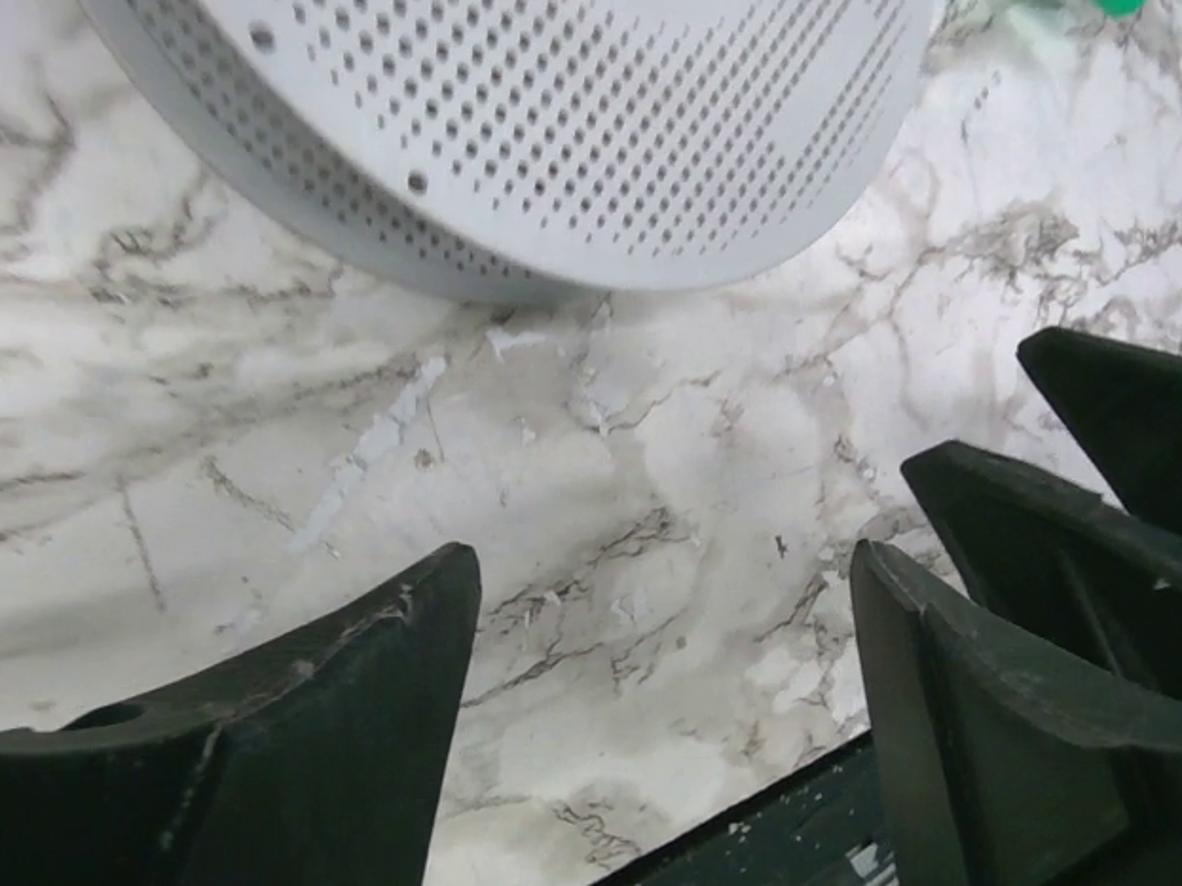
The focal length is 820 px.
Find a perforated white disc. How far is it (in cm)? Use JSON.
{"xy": [638, 135], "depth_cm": 16.9}
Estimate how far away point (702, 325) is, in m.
0.270
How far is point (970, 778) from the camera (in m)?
0.088
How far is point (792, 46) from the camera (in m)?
0.194
